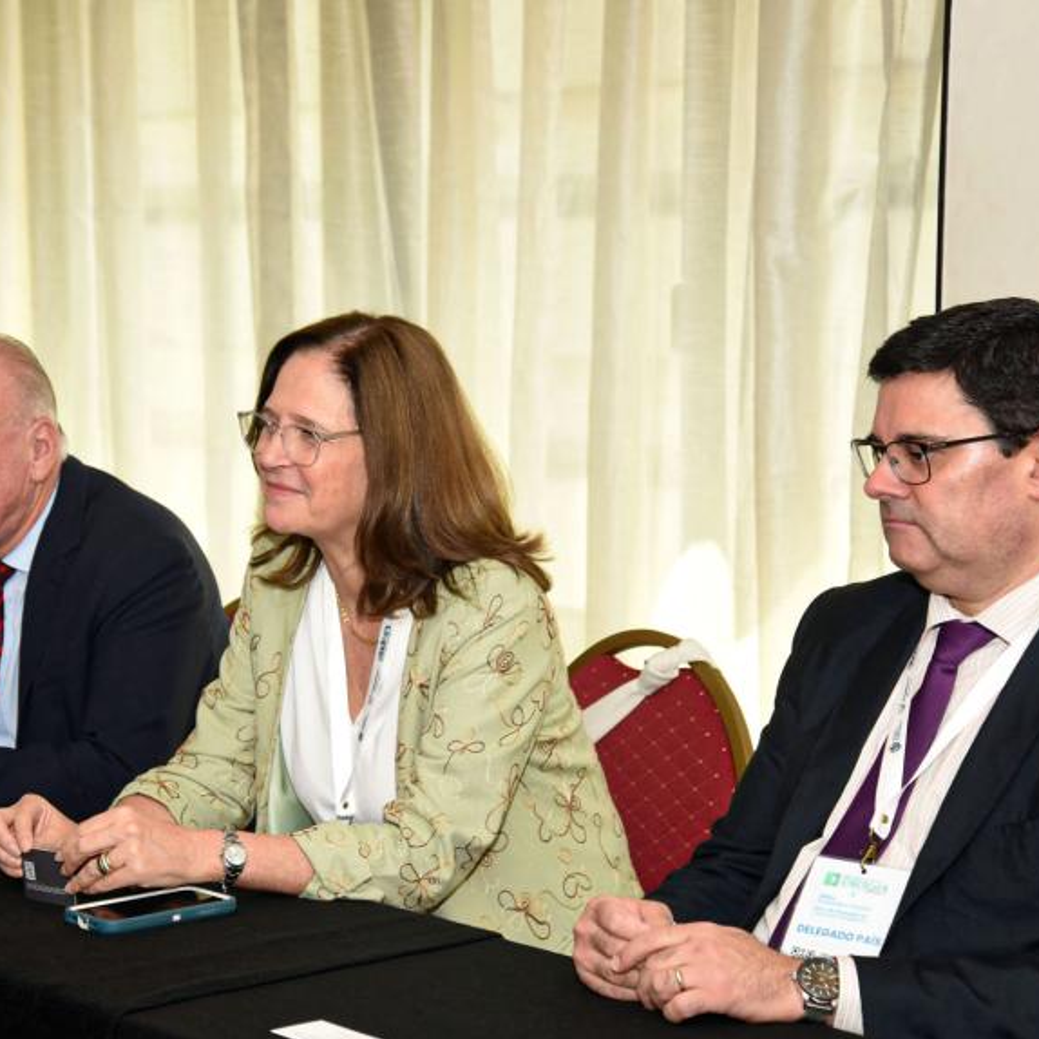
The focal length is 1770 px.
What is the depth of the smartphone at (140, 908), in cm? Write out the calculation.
Edges: (68, 923), (234, 896)
Real size across the view ≈ 18.2 cm
Apparent size = √((234 - 68)² + (923 - 896)²) = 168 px
Depth = focal length · real size / apparent size = 1770 · 18.2 / 168 = 191.8 cm
